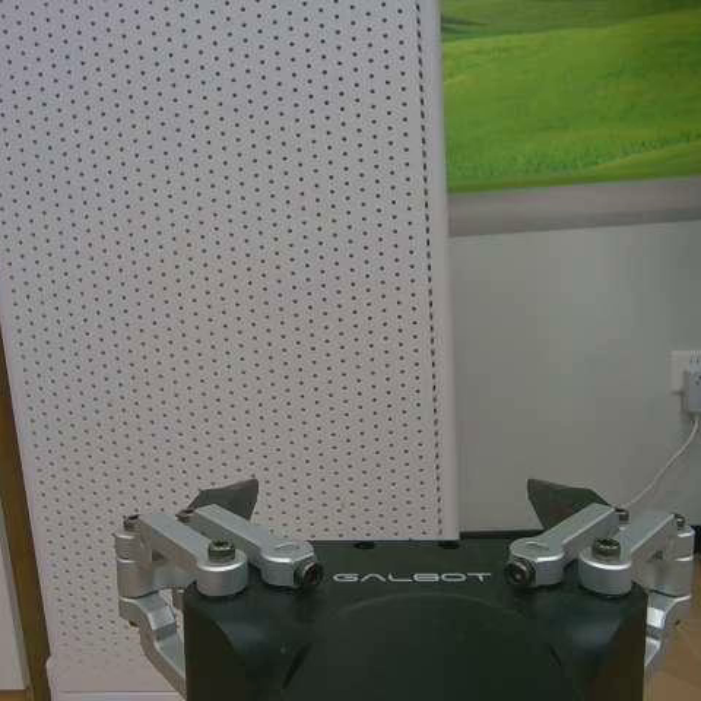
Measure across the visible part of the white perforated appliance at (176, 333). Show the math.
Actual size ~ 53.6 cm
Edges: (4, 340), (448, 324)
Size in pixels = sqrt((448 - 4)**2 + (340 - 324)**2) = 444 px
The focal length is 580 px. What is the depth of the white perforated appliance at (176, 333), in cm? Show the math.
Depth = focal length * actual size / size in pixels = 580 * 53.6 / 444 = 70.0 cm
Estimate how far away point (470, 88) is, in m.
1.097
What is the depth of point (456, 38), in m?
1.085
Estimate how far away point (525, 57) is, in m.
1.082
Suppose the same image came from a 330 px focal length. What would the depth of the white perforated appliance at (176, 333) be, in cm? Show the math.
Depth = focal length * actual size / size in pixels = 330 * 53.6 / 444 = 39.8 cm
